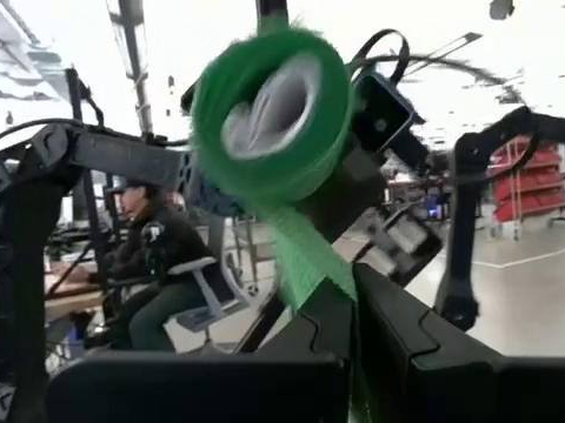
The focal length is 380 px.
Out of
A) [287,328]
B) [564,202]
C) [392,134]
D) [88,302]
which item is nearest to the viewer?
[287,328]

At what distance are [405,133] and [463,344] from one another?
0.691 feet

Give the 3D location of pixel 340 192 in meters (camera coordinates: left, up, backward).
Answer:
(-0.034, 0.011, -0.216)

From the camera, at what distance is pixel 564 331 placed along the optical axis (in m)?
2.282

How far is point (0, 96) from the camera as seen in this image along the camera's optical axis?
4.028m

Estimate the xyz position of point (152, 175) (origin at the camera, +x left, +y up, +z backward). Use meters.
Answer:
(0.119, 0.033, -0.365)

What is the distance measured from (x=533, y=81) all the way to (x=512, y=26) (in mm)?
588

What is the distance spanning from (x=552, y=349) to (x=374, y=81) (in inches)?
102.02

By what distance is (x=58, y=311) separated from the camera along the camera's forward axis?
5.792 feet

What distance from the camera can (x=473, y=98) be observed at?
4.090m

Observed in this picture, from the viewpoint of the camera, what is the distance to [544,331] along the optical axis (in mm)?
2327

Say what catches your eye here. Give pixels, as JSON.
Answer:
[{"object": "roll", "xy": [273, 106]}, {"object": "loose green strip", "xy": [308, 264]}]

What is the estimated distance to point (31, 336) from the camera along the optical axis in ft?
1.438

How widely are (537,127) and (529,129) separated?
1.0cm

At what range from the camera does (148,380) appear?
35 mm

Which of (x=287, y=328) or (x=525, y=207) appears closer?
(x=287, y=328)

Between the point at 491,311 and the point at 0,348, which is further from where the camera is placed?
the point at 491,311

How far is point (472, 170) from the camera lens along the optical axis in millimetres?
559
